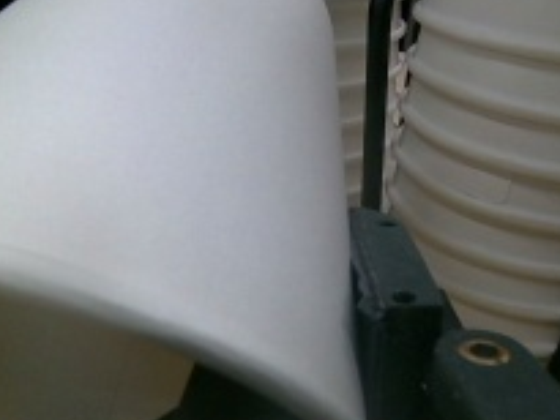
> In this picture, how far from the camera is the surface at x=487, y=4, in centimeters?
around 14.3cm
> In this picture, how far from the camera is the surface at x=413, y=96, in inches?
around 6.8in
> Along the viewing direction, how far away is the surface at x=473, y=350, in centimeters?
around 6.8cm
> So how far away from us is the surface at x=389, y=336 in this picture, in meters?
around 0.072m
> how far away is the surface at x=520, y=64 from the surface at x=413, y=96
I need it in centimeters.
around 3.7cm
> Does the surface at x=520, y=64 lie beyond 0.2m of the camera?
nope
